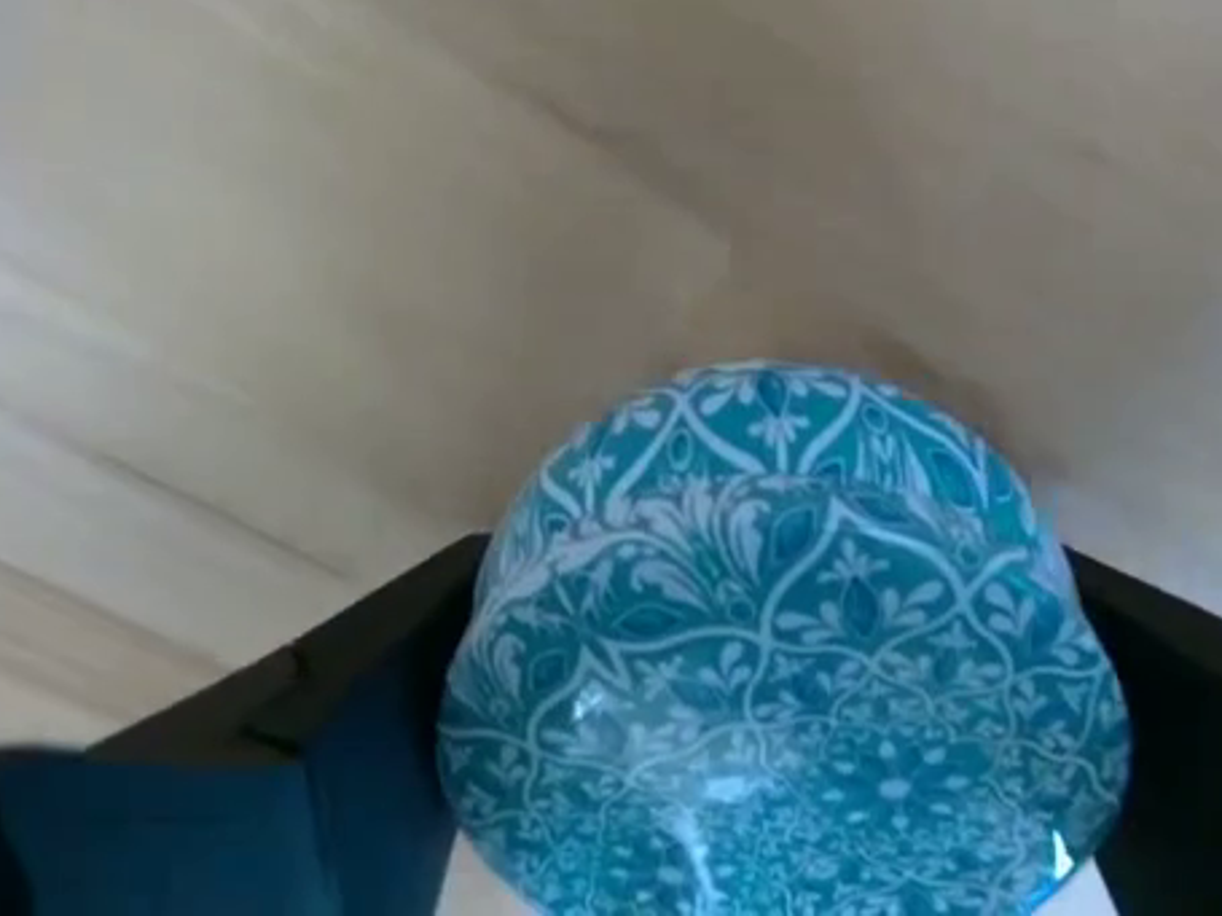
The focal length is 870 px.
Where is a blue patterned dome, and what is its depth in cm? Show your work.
Position in the image: (785, 718)
Opposite edges: (462, 641), (1090, 636)
Size in the image = sqrt((1090 - 462)^2 + (641 - 636)^2) = 628 px
True size: about 5.2 cm
Depth = focal length * true size / size in the image = 870 * 5.2 / 628 = 7.2 cm
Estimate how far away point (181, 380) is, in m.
0.100
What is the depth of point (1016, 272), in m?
0.087
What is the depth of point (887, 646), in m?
0.068
